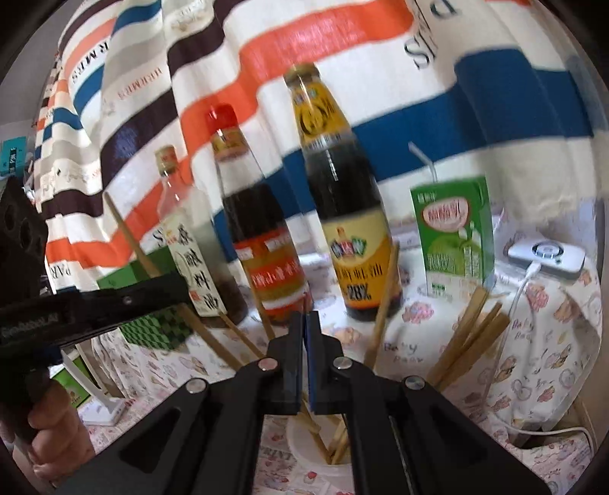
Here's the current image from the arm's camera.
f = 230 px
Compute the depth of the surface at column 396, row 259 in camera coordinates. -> roughly 187 millimetres
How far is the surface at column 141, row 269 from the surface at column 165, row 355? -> roughly 166 millimetres
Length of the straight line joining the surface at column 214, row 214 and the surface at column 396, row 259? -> roughly 214 millimetres
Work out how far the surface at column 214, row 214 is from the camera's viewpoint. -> roughly 270 millimetres
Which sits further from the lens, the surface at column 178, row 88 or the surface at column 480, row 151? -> the surface at column 178, row 88
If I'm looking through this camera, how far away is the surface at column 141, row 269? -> roughly 241 millimetres
